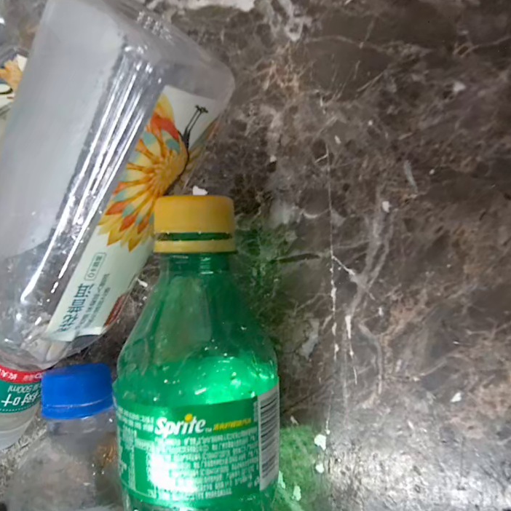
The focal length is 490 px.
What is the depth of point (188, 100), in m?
0.168
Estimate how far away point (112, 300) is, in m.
0.211
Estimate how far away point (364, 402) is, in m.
0.193
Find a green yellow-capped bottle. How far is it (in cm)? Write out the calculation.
Location: (199, 381)
Edges: (119, 435), (278, 435)
Size in pixels = 278 - 119 = 159 px
Real size: about 5.5 cm
Depth = focal length * real size / size in pixels = 490 * 5.5 / 159 = 16.9 cm
